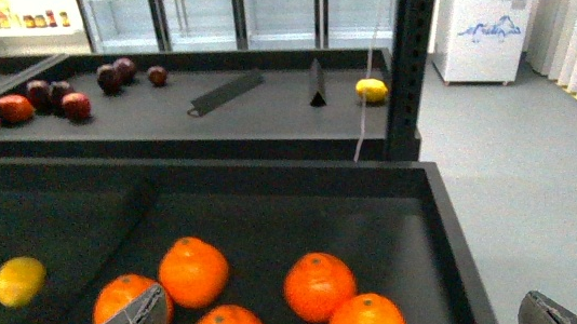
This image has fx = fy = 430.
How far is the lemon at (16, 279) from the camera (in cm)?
64.0
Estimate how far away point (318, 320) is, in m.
0.549
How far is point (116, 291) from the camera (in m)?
0.536
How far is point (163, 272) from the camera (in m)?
0.590
